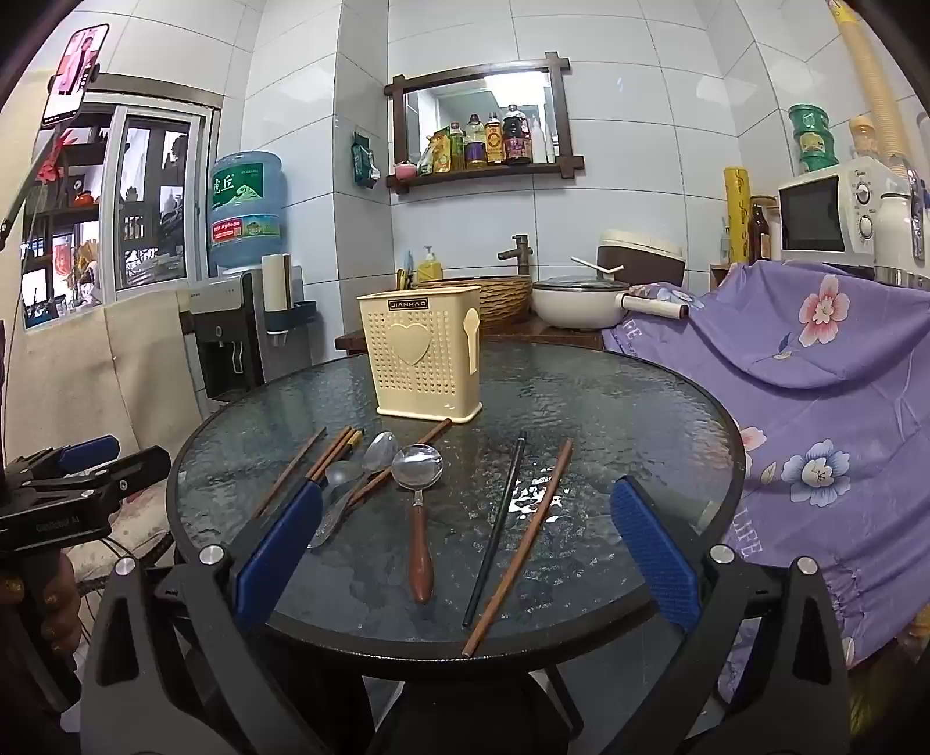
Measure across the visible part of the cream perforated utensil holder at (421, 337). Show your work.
True size ≈ 15.8 cm
Edges: (418, 290), (428, 419)
Size in the image = √((428 − 418)² + (419 − 290)²) = 129 px
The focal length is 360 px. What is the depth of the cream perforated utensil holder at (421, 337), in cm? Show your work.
Distance from the camera = focal length × true size ÷ size in the image = 360 × 15.8 ÷ 129 = 44.1 cm
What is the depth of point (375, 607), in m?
0.17
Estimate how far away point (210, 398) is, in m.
1.04
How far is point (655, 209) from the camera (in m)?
1.10
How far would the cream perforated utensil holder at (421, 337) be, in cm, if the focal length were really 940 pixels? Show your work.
Distance from the camera = focal length × true size ÷ size in the image = 940 × 15.8 ÷ 129 = 115.1 cm
